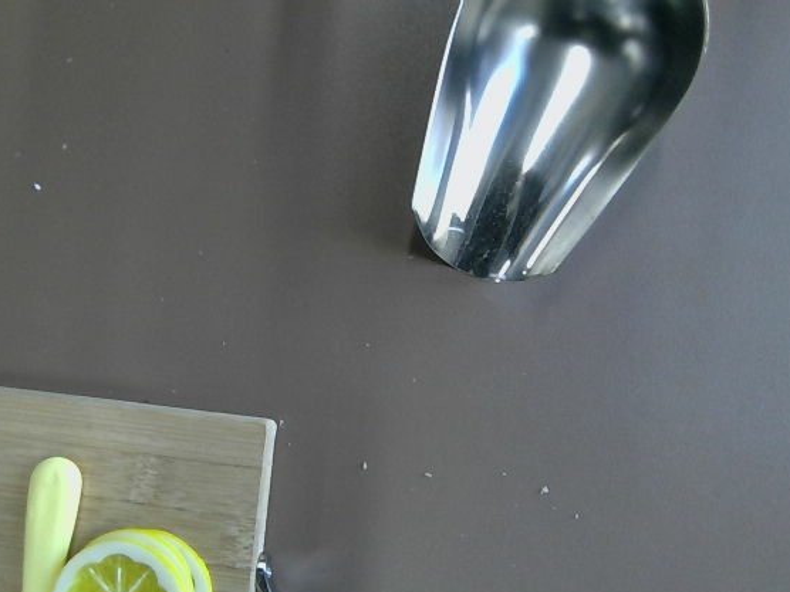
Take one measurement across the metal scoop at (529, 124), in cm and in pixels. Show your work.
Real size ≈ 8.8 cm
Endpoints: (434, 103), (643, 150)
Size in the image = √((643 − 434)² + (150 − 103)²) = 214 px
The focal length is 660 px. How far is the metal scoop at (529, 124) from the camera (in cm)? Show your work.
Distance from the camera = focal length × real size / size in the image = 660 × 8.8 / 214 = 27.1 cm
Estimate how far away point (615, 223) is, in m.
0.296
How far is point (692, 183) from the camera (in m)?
0.294
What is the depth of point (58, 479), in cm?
28.6
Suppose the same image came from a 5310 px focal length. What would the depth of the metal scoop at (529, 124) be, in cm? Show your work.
Distance from the camera = focal length × real size / size in the image = 5310 × 8.8 / 214 = 218.4 cm
